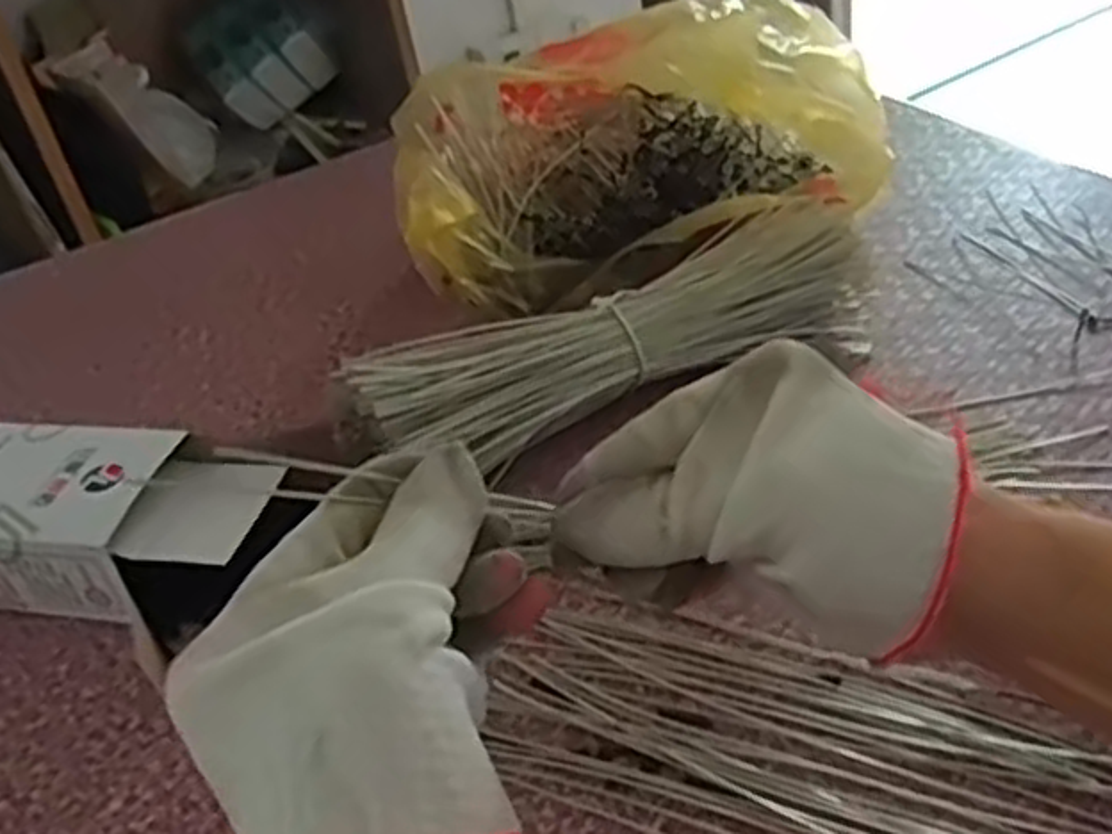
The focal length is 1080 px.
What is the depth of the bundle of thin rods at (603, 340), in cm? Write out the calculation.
Edges: (352, 428), (870, 262)
Physical size: about 26.1 cm
Apparent size = sqrt((870 - 352)^2 + (428 - 262)^2) = 544 px
Depth = focal length * physical size / apparent size = 1080 * 26.1 / 544 = 51.8 cm
